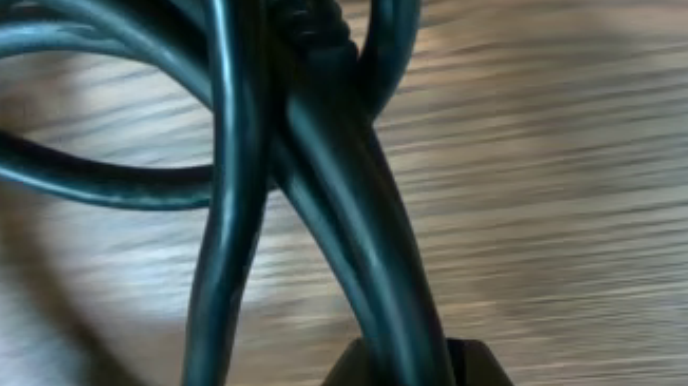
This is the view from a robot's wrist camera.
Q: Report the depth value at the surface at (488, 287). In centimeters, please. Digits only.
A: 12.3
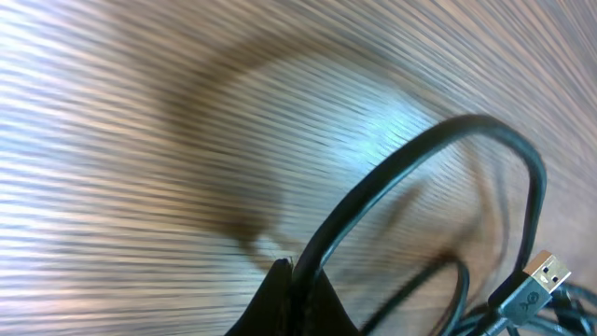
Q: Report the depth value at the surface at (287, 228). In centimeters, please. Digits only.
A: 10.6
